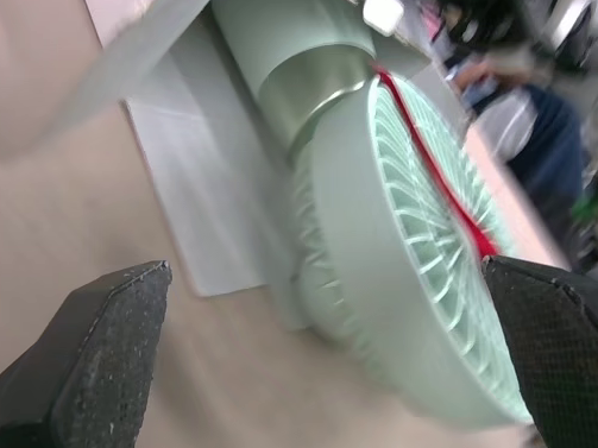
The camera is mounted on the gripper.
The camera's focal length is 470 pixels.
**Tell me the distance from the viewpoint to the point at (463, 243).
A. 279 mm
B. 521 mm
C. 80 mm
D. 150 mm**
D.

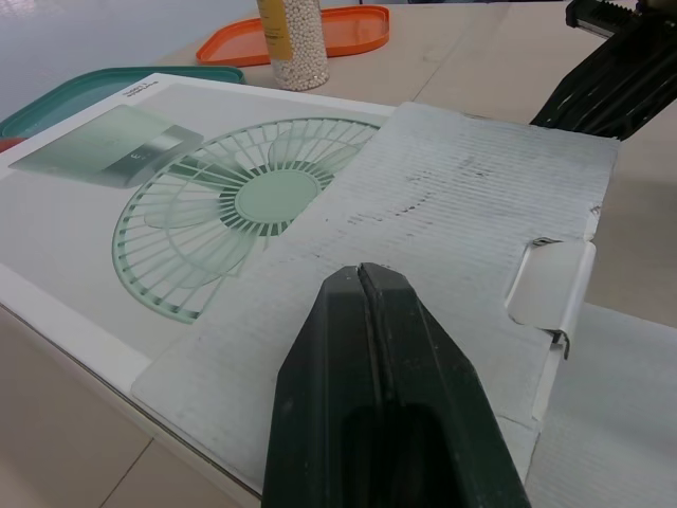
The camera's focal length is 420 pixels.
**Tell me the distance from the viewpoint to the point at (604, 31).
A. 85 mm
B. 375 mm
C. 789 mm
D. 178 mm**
D.

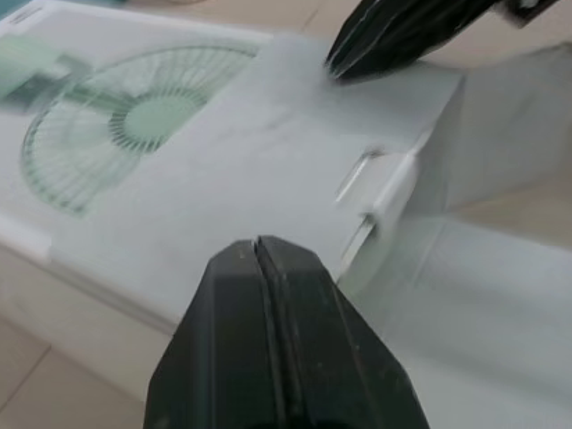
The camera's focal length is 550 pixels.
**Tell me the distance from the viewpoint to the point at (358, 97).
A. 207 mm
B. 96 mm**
A.

